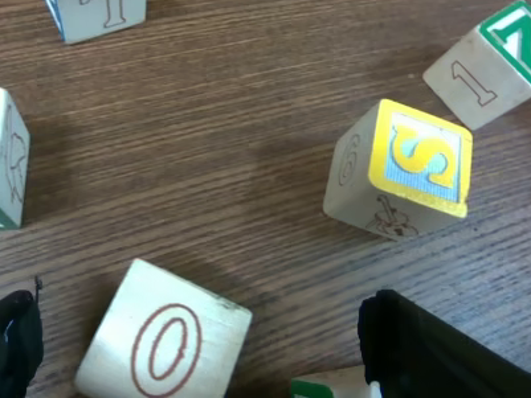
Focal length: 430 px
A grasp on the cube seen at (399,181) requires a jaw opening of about 4 cm.
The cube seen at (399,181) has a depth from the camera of 12 cm.
